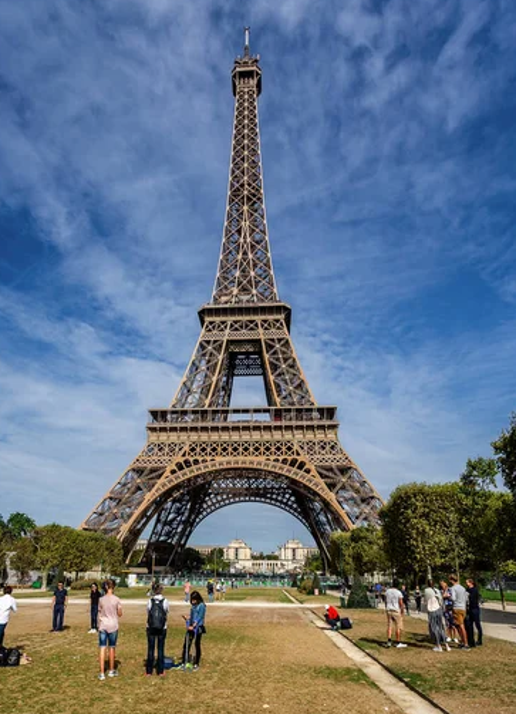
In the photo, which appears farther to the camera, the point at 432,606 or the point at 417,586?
the point at 417,586

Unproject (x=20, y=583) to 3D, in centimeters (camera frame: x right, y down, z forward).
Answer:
(-2597, 2478, 5519)

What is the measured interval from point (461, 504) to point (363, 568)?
46.7 ft

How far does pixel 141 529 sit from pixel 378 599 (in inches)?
937

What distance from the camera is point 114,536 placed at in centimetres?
4255

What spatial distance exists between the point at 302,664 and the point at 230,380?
5730cm

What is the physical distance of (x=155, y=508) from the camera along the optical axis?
47.6 meters

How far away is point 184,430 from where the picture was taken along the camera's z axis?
165ft

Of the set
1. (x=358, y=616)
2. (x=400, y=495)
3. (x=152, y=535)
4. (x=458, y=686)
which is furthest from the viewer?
(x=152, y=535)

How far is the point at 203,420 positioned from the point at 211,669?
41.2 meters

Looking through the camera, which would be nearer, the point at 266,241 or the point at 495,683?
the point at 495,683

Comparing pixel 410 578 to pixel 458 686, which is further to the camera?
pixel 410 578

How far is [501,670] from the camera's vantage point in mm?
10882

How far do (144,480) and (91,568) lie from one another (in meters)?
8.46

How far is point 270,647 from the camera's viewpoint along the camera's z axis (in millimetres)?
13860

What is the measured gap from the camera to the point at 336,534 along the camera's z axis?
155 ft

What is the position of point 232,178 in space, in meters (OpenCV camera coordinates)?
(-3.51, -24.05, 70.55)

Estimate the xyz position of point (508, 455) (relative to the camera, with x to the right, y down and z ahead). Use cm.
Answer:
(1179, 467, 2474)

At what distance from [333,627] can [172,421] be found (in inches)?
1349

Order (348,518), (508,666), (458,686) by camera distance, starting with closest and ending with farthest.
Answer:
(458,686), (508,666), (348,518)

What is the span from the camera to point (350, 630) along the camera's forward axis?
18104 millimetres

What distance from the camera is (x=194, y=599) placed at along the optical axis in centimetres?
1056

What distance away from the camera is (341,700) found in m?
8.48
